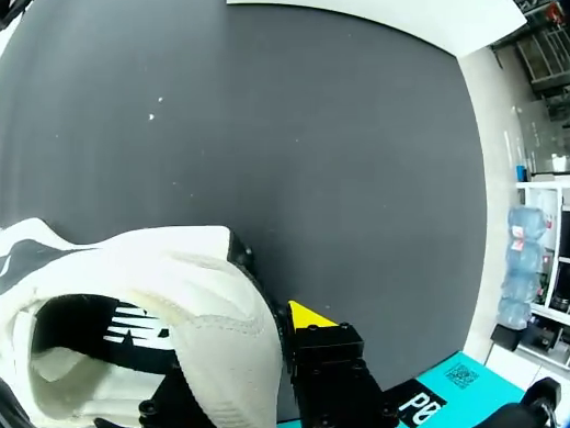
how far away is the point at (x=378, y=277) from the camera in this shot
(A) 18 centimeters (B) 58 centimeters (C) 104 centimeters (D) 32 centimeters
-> A
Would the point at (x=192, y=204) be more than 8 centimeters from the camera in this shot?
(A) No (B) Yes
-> B
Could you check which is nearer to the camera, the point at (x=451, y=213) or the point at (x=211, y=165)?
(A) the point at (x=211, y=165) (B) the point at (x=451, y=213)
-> A
